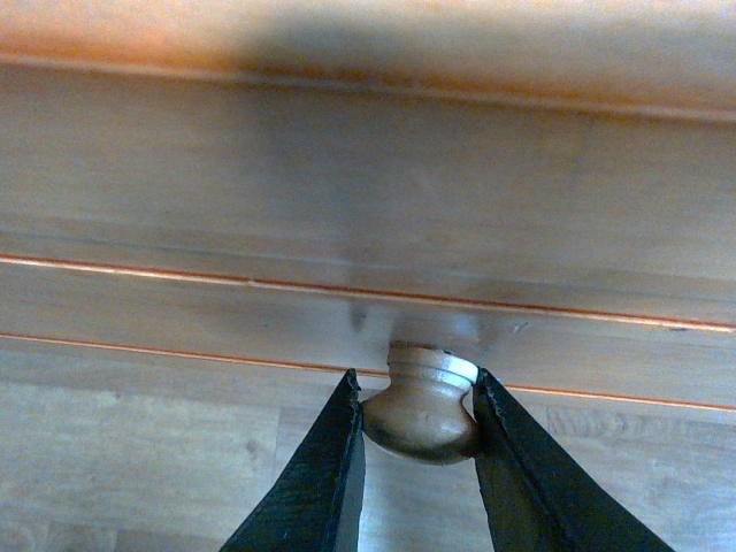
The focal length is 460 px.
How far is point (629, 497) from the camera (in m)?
0.382
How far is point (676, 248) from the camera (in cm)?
5.2
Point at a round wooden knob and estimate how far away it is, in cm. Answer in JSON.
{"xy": [418, 419], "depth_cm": 8.4}
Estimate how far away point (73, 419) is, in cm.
40.4
